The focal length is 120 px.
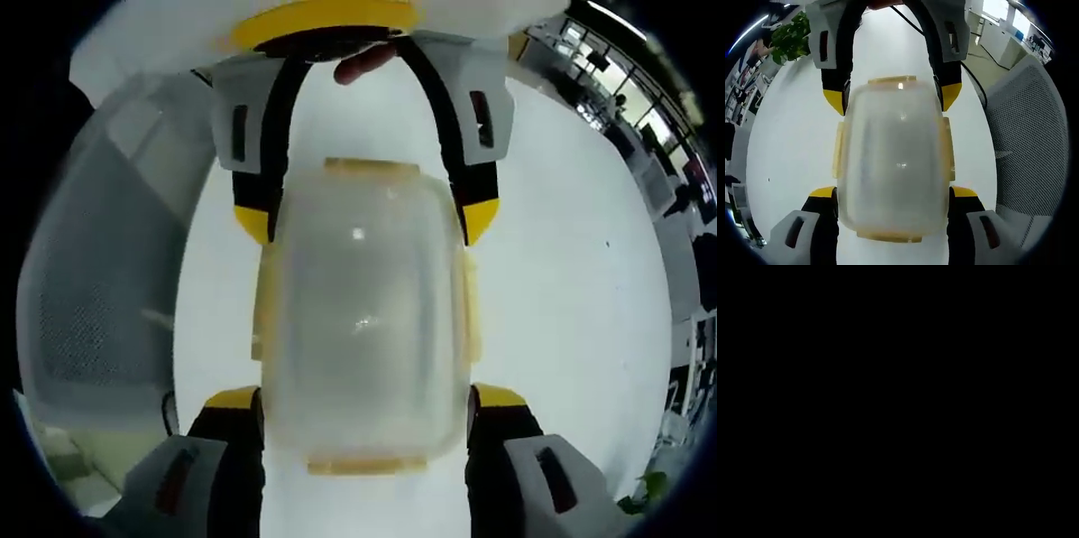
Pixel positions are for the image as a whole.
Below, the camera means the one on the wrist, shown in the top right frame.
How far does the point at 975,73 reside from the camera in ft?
4.100

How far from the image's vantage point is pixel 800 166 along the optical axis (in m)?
0.180

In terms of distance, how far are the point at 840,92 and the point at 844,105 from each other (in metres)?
0.017

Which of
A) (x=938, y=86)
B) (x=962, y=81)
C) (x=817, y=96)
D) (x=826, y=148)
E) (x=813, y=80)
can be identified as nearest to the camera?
(x=938, y=86)

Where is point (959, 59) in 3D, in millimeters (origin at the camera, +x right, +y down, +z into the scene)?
(47, -58, 68)

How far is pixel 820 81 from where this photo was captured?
0.865 ft

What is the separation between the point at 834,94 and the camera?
0.093 m

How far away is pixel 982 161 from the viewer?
155mm

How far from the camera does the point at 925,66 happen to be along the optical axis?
23.7cm

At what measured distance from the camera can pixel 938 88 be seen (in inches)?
3.77

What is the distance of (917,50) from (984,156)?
0.308m

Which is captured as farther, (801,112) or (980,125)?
(801,112)

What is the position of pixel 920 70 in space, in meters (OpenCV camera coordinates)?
(0.048, -0.141, 0.233)

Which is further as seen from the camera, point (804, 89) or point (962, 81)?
point (804, 89)

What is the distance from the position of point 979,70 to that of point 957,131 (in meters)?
1.812

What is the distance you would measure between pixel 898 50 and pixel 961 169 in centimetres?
33.2

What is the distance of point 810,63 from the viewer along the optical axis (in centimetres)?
33.4
